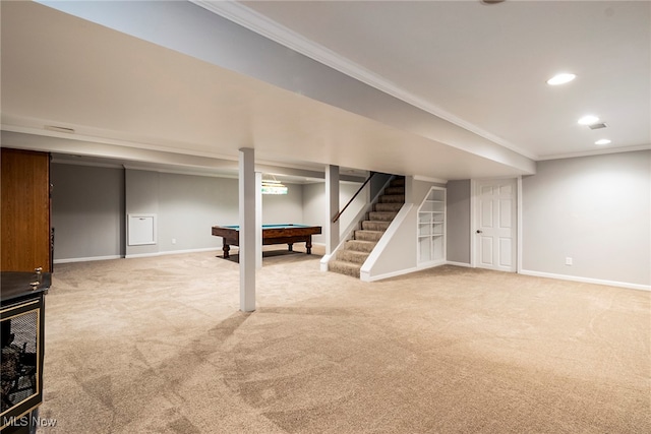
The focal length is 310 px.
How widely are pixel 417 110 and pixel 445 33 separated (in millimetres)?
1121

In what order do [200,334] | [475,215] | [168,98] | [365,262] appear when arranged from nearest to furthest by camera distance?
[168,98] → [200,334] → [365,262] → [475,215]

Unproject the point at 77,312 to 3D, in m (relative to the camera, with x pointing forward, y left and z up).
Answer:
(3.67, 2.95, -1.14)

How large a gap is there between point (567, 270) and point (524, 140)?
109 inches

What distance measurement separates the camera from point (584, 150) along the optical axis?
514cm

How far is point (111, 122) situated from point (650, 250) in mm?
7324

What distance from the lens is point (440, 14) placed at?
5.28 feet

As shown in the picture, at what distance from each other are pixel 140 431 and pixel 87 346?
153 cm

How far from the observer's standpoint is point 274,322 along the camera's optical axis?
338cm

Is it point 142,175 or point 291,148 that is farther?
point 142,175

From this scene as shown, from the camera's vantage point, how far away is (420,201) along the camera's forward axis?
6457 millimetres

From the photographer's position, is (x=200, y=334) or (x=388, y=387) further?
(x=200, y=334)

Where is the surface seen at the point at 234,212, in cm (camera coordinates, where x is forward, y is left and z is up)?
(973, 287, 13)

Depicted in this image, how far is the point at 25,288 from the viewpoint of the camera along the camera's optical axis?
1484mm

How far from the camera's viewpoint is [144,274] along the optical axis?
5734 millimetres

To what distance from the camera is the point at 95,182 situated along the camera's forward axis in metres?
7.30

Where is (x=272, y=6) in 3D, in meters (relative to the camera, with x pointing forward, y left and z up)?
(1.56, 0.27, 1.07)

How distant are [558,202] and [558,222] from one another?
1.15ft

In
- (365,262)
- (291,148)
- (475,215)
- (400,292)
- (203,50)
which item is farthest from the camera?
(475,215)

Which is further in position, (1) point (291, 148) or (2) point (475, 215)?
(2) point (475, 215)

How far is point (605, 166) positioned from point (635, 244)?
1327mm

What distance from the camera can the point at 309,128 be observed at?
2791 millimetres

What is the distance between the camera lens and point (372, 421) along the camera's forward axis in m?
1.80
